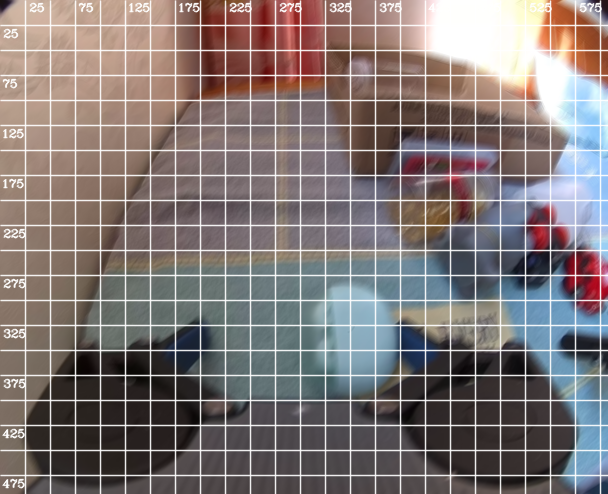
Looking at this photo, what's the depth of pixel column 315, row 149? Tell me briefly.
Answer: Depth: 26.1 cm.
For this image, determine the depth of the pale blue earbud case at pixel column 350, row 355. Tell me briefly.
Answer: About 11.3 cm.
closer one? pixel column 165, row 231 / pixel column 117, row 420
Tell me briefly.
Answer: The closer one is pixel column 117, row 420.
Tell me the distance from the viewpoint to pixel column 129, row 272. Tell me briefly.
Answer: That's 17.4 cm.
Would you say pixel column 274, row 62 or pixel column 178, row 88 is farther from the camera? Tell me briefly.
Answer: My answer is pixel column 274, row 62.
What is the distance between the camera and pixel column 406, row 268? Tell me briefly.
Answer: That's 17.5 cm.
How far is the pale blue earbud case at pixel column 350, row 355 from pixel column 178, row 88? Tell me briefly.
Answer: It's about 41.0 cm.
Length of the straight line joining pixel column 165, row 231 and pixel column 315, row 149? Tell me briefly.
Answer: roughly 15.8 cm
